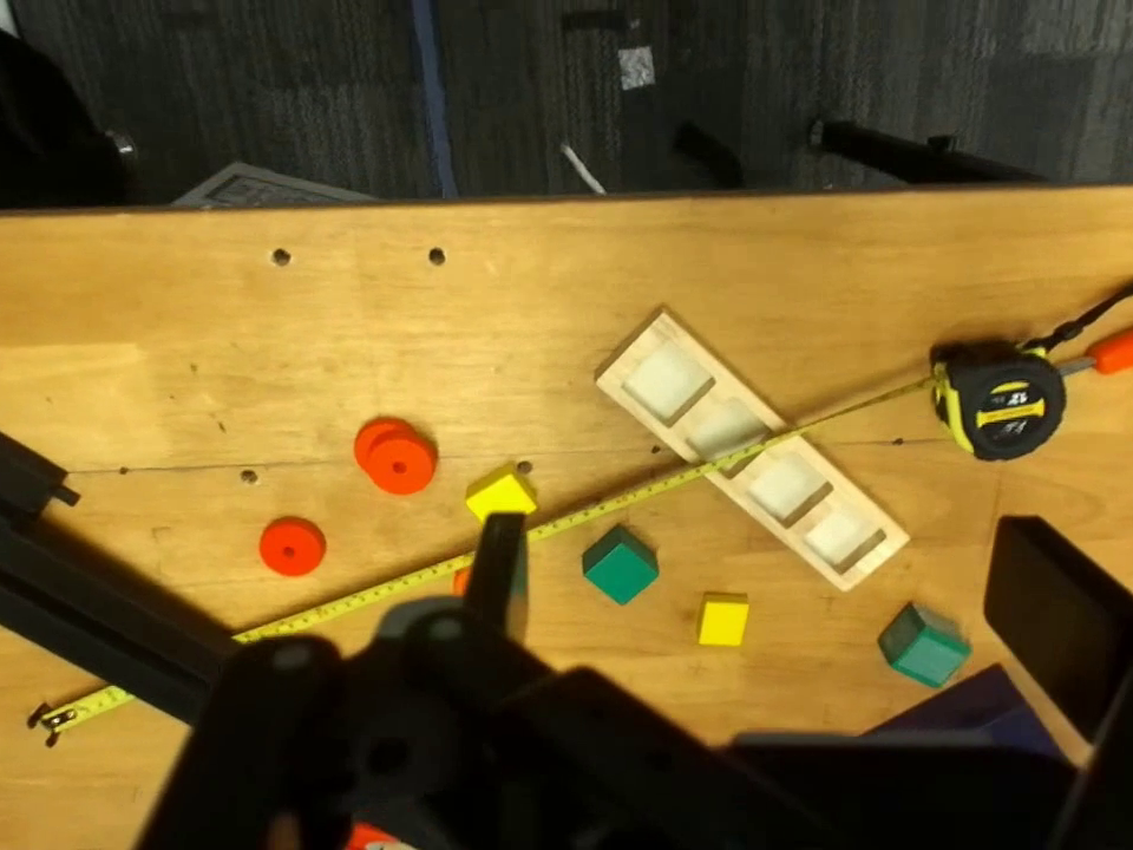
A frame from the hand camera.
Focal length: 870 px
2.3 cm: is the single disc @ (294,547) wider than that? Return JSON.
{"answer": true}
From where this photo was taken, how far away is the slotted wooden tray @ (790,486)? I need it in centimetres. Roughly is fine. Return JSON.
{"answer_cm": 52}
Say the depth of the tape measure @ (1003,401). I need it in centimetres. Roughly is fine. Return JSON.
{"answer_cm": 47}
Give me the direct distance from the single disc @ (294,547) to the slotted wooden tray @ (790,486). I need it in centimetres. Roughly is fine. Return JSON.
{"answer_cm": 30}
